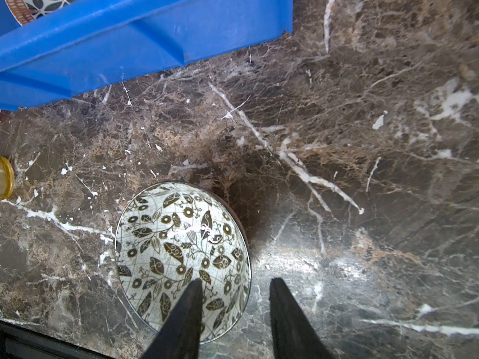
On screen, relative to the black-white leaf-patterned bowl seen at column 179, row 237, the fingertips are lower.
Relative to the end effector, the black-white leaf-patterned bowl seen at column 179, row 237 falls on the left.
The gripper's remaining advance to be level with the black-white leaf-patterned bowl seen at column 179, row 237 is 98 millimeters.
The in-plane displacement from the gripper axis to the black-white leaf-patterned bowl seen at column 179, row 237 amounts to 55 millimeters left and 62 millimeters down.
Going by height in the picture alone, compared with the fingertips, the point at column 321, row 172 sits higher.
